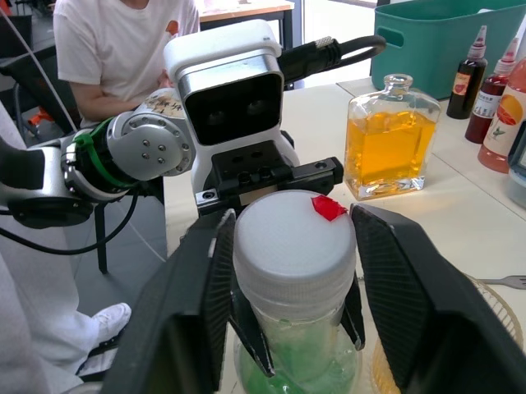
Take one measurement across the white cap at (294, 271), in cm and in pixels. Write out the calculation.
Real size ≈ 4.1 cm
Edge pixels: (294, 190), (294, 319)
Size in pixels = 319 - 190 = 129 px
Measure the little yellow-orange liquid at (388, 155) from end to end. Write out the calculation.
Real size ≈ 9.0 cm
Edge pixels: (346, 155), (425, 155)
Size in pixels = 425 - 346 = 79 px
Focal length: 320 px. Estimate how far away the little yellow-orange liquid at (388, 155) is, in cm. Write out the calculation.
Distance = focal length * real size / size in pixels = 320 * 9.0 / 79 = 36.5 cm
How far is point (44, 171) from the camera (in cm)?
25.9
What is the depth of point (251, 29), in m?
0.13
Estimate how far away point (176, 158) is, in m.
0.24
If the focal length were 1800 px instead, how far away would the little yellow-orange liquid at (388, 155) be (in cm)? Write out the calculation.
Distance = focal length * real size / size in pixels = 1800 * 9.0 / 79 = 205.1 cm
